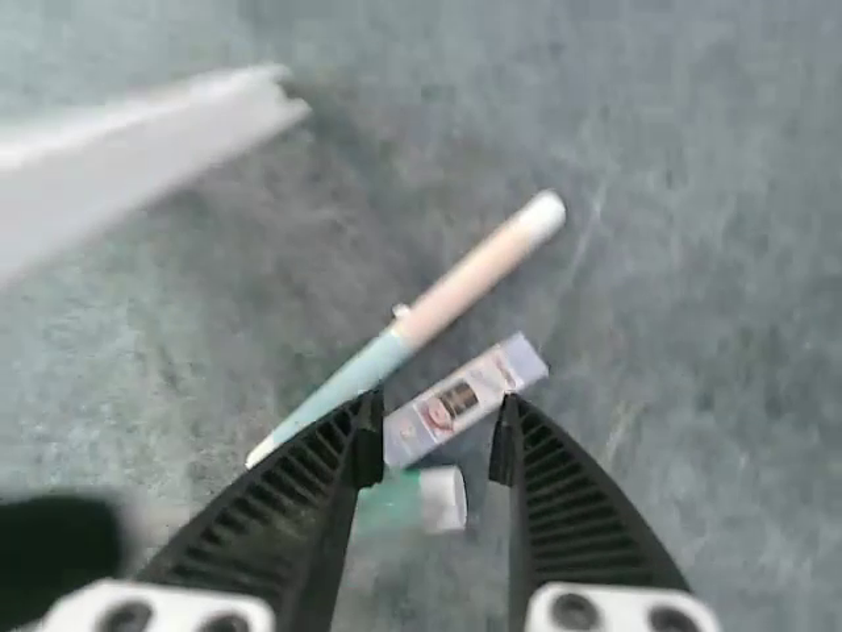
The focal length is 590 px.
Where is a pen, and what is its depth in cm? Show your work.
Location: (446, 296)
Edge pixels: (246, 462), (562, 200)
Span in the image = √((562 − 246)² + (462 − 200)²) = 410 px
Physical span ≈ 14.7 cm
Distance from the camera = focal length × physical span ÷ span in the image = 590 × 14.7 ÷ 410 = 21.2 cm
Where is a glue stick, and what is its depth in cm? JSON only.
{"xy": [469, 395], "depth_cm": 19.3}
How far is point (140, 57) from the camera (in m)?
0.26
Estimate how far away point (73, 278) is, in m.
0.25
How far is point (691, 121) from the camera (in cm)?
20.1
